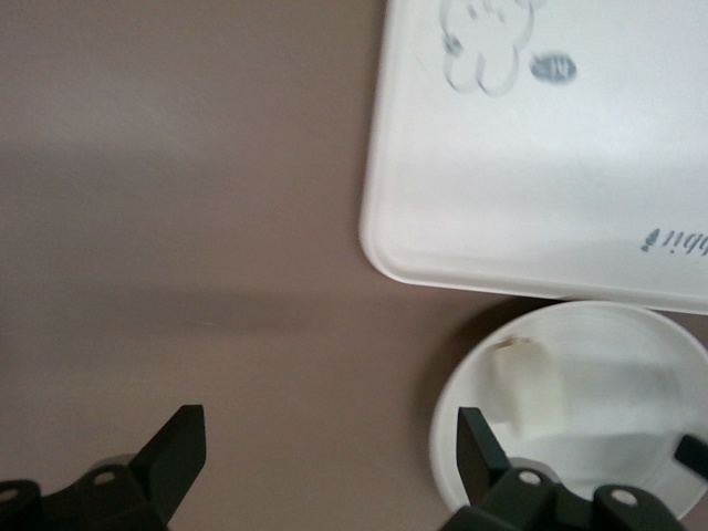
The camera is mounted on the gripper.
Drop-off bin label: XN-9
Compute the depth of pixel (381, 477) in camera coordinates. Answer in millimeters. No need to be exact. Its depth is about 329 mm.
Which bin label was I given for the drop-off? XN-9
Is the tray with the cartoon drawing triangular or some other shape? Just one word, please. Rectangular
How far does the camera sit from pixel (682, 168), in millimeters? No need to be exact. It's 261 mm away.
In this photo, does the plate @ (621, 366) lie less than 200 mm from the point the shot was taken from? Nope.
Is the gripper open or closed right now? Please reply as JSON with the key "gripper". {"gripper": "open"}
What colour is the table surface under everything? Greyish brown
